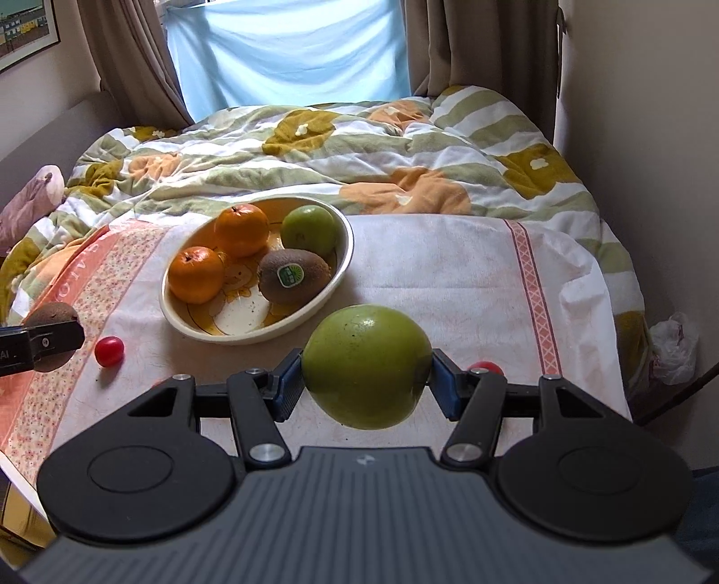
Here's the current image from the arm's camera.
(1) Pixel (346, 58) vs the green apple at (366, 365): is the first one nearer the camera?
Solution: no
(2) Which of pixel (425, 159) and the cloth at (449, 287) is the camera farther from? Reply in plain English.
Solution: Pixel (425, 159) lies farther out.
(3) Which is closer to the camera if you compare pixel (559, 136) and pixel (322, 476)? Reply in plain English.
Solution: Pixel (322, 476) is nearer.
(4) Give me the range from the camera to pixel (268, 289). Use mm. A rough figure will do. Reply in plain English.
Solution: Roughly 268 mm from the viewpoint.
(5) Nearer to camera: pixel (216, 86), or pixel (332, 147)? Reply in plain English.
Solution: Pixel (332, 147) is closer to the camera.
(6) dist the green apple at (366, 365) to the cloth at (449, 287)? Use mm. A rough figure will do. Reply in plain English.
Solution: It comes to 204 mm.
